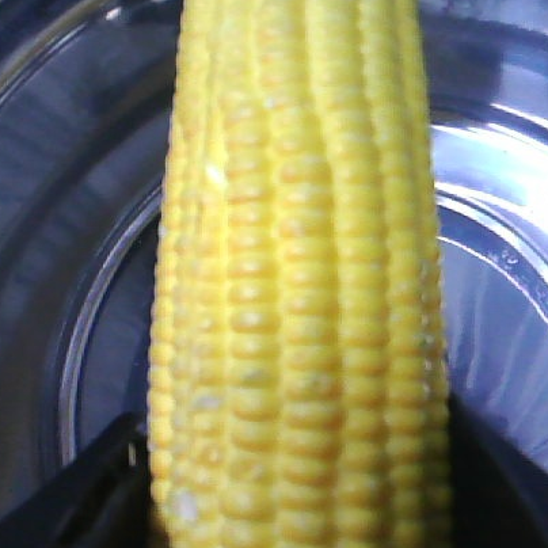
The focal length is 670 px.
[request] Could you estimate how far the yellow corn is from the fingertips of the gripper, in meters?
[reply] roughly 0.042 m
